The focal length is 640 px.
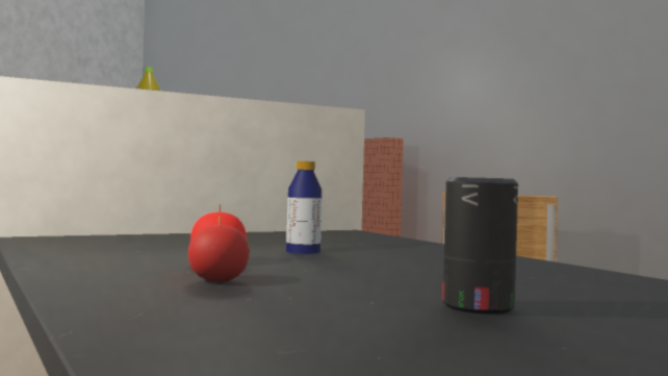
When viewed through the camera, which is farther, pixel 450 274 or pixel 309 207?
pixel 309 207

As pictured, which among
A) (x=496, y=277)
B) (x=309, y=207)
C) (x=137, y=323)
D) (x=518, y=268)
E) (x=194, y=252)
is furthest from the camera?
(x=309, y=207)

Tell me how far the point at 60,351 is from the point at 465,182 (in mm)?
358

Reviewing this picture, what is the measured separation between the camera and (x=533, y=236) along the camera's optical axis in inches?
94.57

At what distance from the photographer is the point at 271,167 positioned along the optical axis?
132.8 cm

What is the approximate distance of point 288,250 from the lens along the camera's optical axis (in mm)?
986

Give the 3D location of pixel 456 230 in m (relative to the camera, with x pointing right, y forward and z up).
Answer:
(0.111, 0.590, -0.039)

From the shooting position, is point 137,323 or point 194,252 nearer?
point 137,323

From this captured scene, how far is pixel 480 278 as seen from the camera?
0.58 meters

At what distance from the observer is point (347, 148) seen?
1.42 meters

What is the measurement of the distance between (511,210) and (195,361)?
31.8 cm

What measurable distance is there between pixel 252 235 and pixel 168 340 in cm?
77.4

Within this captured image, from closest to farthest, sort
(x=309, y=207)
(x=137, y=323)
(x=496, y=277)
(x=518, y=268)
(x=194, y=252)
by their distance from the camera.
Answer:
(x=137, y=323), (x=496, y=277), (x=194, y=252), (x=518, y=268), (x=309, y=207)

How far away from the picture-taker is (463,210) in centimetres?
58.4

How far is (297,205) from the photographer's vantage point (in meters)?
0.98

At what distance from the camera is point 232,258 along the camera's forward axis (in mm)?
679

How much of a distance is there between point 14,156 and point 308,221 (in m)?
0.53

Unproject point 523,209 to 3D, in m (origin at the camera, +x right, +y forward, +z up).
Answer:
(0.707, 2.413, -0.081)

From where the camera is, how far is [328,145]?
1.40 metres

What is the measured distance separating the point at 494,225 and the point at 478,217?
0.02 meters

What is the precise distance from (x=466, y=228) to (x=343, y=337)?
170 millimetres

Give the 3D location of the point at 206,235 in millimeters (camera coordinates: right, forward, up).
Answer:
(-136, 682, -51)
